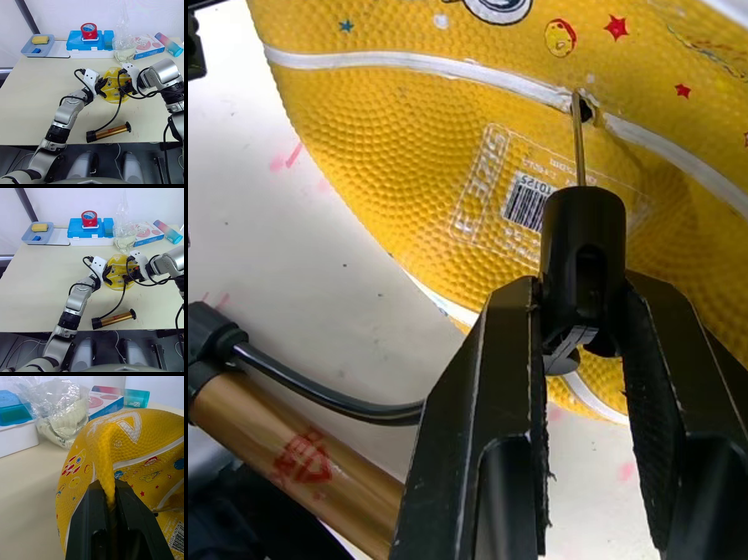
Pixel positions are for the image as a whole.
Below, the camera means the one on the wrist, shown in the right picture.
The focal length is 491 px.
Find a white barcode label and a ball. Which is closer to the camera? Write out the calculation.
White barcode label: at (531, 201), depth ≈ 13.2 cm
Ball: at (727, 201), depth ≈ 9.8 cm
Compare the depths: 9.8 < 13.2
Answer: ball
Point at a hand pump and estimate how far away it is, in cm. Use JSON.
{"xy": [269, 441], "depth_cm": 23.3}
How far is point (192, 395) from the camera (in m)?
0.24
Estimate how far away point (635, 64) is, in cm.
10.3
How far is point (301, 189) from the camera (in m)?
0.24
